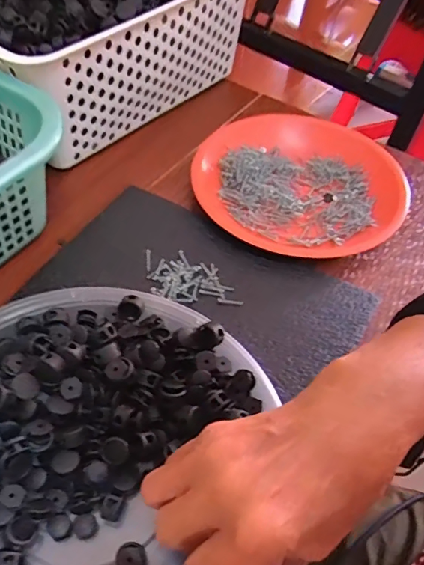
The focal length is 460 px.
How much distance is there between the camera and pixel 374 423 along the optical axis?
0.199m

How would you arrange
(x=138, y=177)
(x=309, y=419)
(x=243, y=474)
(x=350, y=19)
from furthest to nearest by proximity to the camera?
(x=350, y=19), (x=138, y=177), (x=309, y=419), (x=243, y=474)

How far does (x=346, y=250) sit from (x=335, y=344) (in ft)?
0.337

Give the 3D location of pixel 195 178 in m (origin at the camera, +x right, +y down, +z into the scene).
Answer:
(-0.016, -0.094, 0.448)

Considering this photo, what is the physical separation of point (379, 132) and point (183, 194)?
98.0cm

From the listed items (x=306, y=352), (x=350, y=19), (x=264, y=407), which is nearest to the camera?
(x=264, y=407)

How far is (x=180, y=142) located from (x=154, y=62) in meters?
0.116

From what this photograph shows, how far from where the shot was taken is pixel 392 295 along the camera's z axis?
389 mm

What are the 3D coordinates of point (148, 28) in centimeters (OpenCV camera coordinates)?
(-5.6, -21.8, 43.8)

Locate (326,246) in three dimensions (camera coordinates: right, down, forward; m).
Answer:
(0.101, -0.029, 0.424)

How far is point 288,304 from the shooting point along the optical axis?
37.4cm

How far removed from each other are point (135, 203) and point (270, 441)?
0.294 m

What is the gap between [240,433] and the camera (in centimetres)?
20.9

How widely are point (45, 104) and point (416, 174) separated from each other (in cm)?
36.1

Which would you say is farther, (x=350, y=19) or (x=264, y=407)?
(x=350, y=19)

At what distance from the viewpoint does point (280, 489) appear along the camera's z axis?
18.1 cm

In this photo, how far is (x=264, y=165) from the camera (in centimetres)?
47.0

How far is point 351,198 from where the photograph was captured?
0.455 metres

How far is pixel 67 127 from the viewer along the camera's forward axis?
0.436 metres

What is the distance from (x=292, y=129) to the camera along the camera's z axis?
493 millimetres

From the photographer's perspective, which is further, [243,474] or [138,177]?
[138,177]

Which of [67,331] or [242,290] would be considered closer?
[67,331]

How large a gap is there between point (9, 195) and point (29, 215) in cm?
3.6
